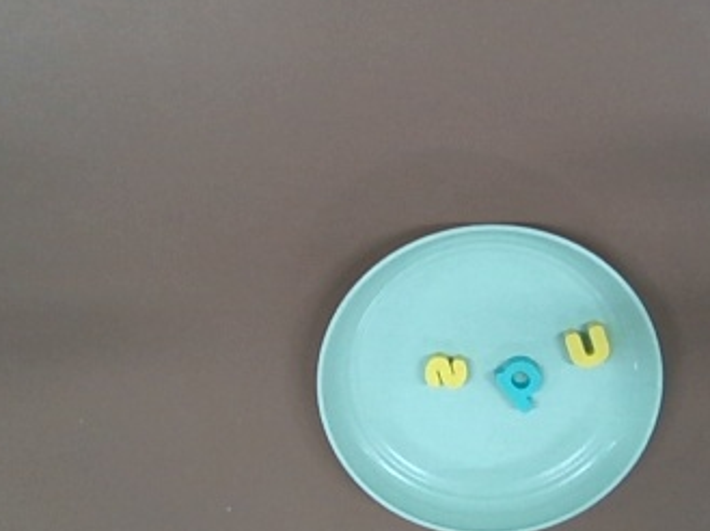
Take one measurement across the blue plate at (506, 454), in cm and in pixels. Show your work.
True size ~ 19.8 cm
Edges: (318, 380), (661, 380)
Size in pixels = 661 - 318 = 343 px
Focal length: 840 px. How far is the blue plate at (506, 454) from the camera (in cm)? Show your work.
Distance from the camera = focal length * true size / size in pixels = 840 * 19.8 / 343 = 48.5 cm
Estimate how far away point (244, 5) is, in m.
0.442
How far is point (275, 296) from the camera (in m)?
0.493
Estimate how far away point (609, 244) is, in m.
0.479
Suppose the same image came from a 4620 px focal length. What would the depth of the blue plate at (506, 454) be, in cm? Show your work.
Distance from the camera = focal length * true size / size in pixels = 4620 * 19.8 / 343 = 266.7 cm
